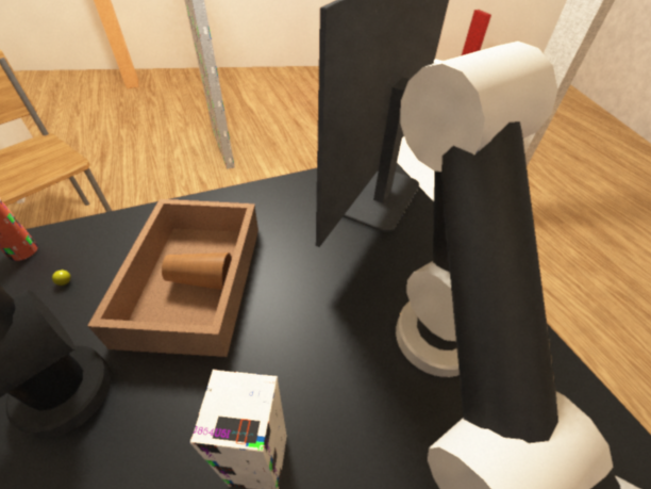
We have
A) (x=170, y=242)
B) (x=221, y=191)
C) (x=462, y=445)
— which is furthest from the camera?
(x=221, y=191)

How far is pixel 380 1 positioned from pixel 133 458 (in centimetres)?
70.5

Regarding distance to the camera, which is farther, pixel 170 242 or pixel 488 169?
pixel 170 242

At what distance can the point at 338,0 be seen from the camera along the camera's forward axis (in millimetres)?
390

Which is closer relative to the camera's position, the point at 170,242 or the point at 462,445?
the point at 462,445

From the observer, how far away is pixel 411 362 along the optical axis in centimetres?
59.1

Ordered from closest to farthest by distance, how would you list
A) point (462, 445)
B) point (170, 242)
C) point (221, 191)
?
point (462, 445) < point (170, 242) < point (221, 191)

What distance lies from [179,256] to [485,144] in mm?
535

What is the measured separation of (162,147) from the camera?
2.542m

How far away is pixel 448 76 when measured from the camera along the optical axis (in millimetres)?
330

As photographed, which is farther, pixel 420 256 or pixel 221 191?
pixel 221 191

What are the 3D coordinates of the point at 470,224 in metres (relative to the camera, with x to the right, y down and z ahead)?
(0.138, -0.019, 0.340)

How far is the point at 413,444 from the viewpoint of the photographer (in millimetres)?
507

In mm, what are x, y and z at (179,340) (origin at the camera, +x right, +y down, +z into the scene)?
(-229, 150, 552)

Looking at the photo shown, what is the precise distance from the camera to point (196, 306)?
64.7 cm

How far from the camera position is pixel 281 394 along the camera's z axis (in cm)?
54.8

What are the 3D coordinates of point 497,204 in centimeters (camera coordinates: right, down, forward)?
(15.8, -3.7, 33.0)

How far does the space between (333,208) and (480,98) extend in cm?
33.9

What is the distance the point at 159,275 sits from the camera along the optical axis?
0.692 metres

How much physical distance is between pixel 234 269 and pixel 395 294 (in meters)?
0.304

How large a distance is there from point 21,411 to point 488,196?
65.2 centimetres

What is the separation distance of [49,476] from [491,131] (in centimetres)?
67.6

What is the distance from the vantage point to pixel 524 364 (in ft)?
1.018
